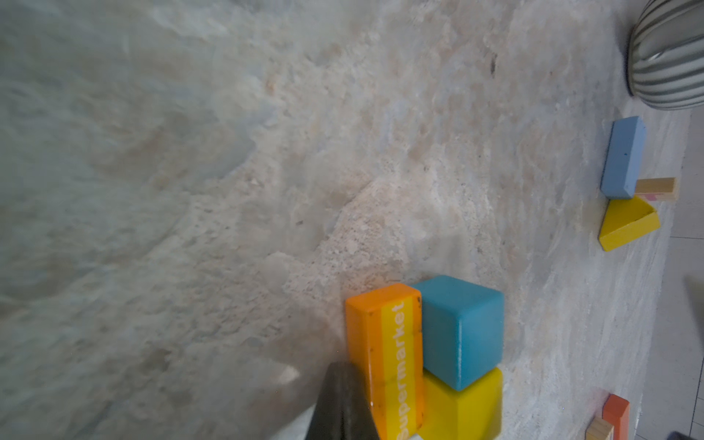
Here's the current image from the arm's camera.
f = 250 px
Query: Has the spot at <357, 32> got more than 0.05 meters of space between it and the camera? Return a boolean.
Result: true
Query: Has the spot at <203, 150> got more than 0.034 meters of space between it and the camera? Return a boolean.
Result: true
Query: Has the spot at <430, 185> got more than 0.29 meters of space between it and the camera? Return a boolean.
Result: false
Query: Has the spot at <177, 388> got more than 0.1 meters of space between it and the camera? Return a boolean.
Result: false
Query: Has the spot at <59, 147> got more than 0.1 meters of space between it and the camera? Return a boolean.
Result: false
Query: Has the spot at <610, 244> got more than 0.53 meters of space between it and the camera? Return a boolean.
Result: false
